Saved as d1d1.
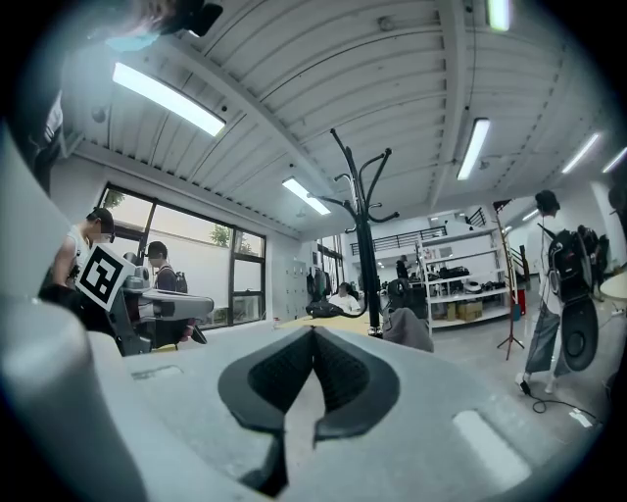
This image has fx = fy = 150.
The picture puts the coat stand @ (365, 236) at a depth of 1.6 feet.
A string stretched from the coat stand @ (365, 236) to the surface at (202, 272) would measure 10.0 feet.
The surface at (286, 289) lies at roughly 10.6 feet from the camera.
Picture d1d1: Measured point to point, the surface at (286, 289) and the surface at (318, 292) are 5.1 feet apart.
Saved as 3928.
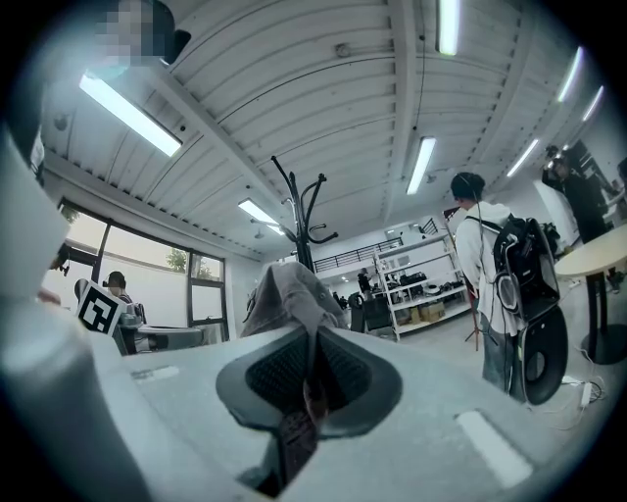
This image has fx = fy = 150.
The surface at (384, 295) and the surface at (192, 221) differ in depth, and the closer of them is the surface at (192, 221).
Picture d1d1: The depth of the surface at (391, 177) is 7.5 feet.
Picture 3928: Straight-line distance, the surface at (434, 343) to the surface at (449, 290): 4.2 feet.
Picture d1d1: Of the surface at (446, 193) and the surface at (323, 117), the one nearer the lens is the surface at (323, 117).
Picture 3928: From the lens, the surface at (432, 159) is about 6.3 feet away.
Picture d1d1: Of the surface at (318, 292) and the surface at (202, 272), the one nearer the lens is the surface at (202, 272).
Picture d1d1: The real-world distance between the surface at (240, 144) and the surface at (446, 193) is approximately 13.2 feet.
